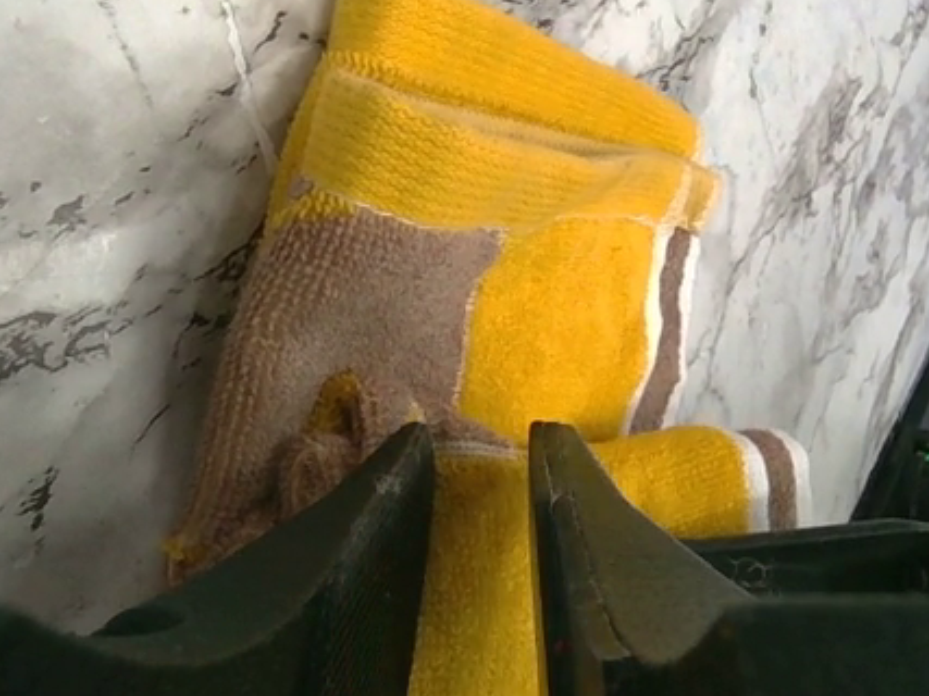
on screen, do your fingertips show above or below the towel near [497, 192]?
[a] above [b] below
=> [b]
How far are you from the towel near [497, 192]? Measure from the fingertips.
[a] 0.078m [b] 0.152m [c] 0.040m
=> [c]
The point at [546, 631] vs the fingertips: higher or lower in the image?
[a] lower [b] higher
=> [a]
